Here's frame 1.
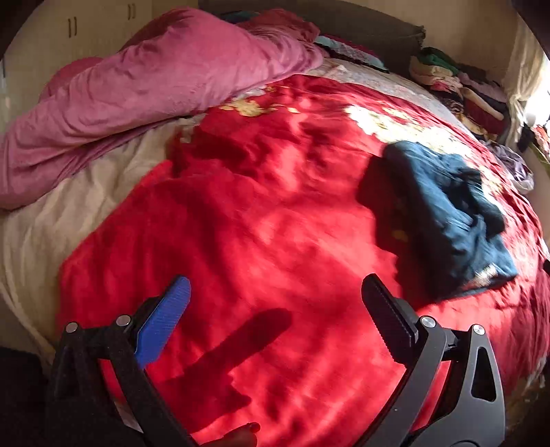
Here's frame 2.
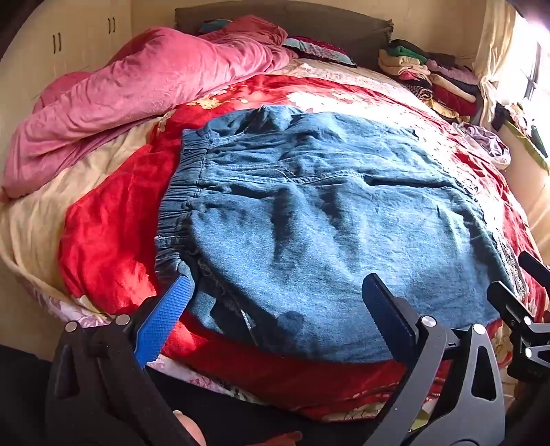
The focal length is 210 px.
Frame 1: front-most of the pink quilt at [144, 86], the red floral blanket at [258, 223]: the red floral blanket
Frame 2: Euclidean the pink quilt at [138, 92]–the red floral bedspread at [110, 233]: 11.5 inches
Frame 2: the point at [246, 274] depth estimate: 5.4 inches
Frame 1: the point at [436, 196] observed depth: 6.3 inches
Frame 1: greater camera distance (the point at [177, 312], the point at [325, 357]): the point at [325, 357]
